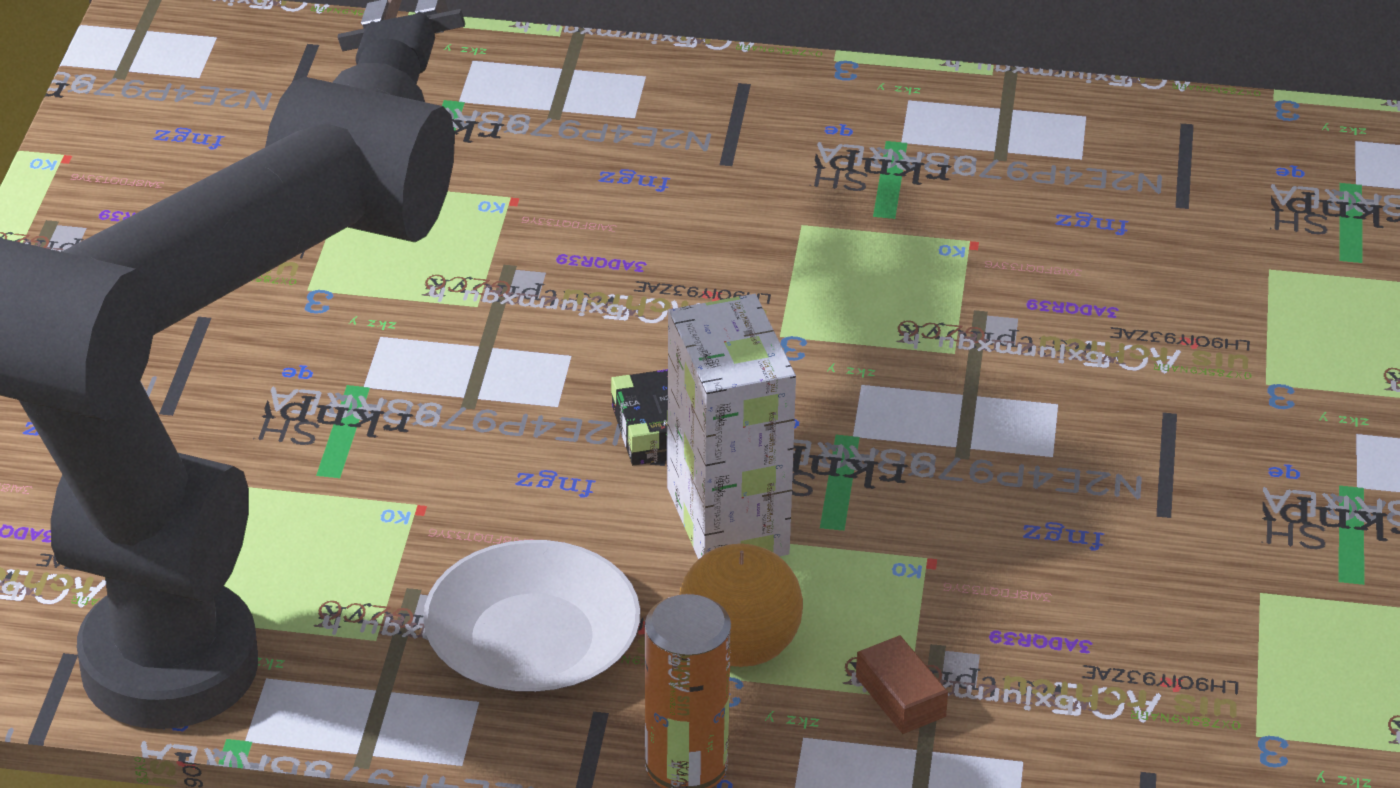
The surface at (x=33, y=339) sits 1.93 meters from the camera.
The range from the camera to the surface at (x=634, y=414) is 2.43 meters.
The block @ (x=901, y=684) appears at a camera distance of 2.24 meters.
